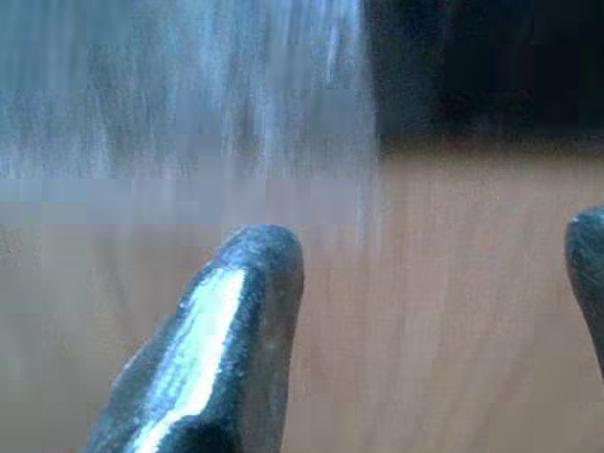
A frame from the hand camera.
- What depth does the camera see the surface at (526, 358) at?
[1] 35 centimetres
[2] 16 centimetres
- [1]
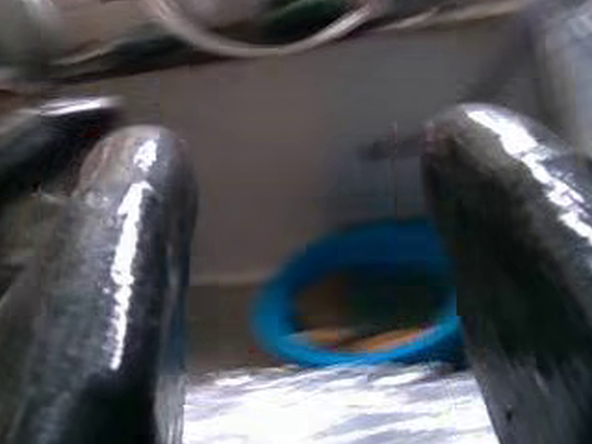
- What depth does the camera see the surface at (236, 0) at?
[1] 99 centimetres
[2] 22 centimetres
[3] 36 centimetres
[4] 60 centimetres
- [4]
